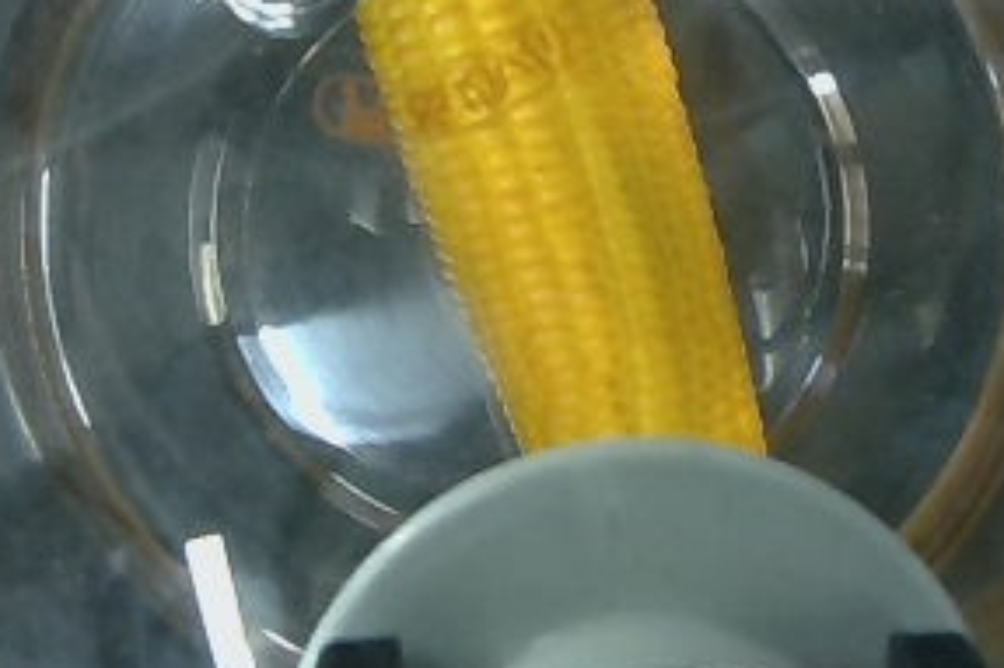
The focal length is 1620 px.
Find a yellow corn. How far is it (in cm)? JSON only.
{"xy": [533, 106], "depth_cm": 25.6}
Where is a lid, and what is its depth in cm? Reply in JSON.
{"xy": [19, 354], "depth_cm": 26.7}
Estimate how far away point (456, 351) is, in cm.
29.5
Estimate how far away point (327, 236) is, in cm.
28.0
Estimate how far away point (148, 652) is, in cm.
27.4
